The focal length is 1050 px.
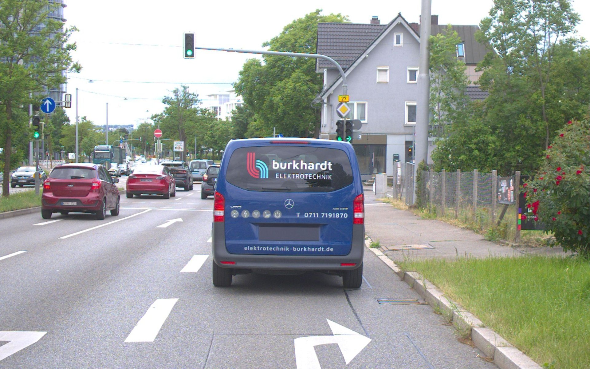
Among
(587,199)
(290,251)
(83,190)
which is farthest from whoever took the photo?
(83,190)

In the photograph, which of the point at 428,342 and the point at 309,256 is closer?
the point at 428,342

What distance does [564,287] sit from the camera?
10.9 m

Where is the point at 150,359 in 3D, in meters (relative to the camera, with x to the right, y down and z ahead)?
(-1.14, 1.42, 8.43)

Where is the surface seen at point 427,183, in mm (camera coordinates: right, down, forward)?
(4142, 87, 32497)

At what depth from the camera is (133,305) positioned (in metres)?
11.5

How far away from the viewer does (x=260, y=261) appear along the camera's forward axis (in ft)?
39.0

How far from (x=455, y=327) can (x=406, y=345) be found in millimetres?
1071

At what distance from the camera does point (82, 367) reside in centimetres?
795

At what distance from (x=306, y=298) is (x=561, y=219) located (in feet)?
11.3

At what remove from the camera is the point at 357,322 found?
10.5 m

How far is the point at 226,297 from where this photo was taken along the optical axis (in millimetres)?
12163

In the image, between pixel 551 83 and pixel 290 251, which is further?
pixel 551 83

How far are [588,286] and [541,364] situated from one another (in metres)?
3.12

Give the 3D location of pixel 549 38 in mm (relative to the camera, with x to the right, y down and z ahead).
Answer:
(8147, -4470, 33381)

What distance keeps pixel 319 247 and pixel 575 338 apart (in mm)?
4347

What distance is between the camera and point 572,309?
947cm

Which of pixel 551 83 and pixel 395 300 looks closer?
pixel 395 300

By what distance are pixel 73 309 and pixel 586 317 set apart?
17.5ft

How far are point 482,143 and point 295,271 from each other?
21.2 meters

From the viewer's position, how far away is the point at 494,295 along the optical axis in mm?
10790

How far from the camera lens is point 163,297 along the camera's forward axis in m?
12.2

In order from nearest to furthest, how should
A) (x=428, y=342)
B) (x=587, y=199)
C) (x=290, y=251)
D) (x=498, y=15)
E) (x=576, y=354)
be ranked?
(x=576, y=354), (x=428, y=342), (x=290, y=251), (x=587, y=199), (x=498, y=15)
